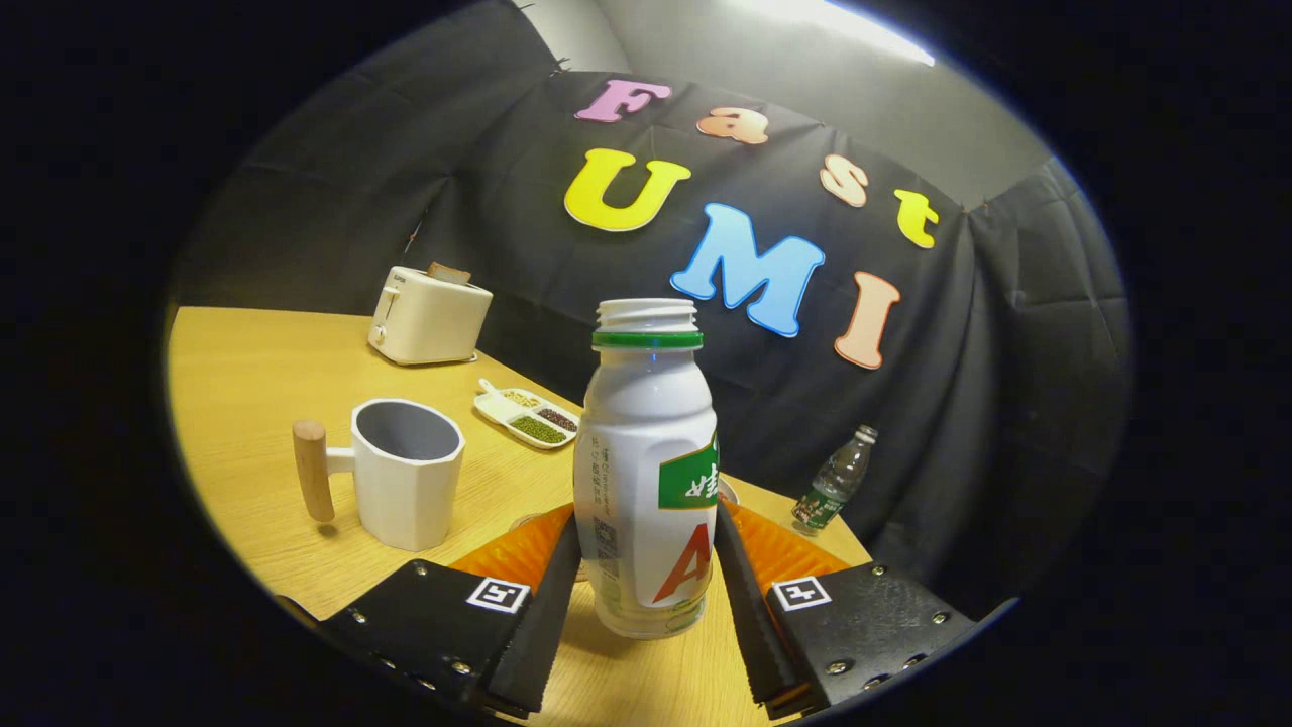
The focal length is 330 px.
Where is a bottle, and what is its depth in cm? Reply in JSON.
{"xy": [648, 425], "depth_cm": 9.4}
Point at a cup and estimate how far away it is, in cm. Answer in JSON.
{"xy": [401, 496], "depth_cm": 13.8}
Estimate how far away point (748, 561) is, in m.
0.087
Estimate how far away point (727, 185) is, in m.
0.684
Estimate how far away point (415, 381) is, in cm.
42.4
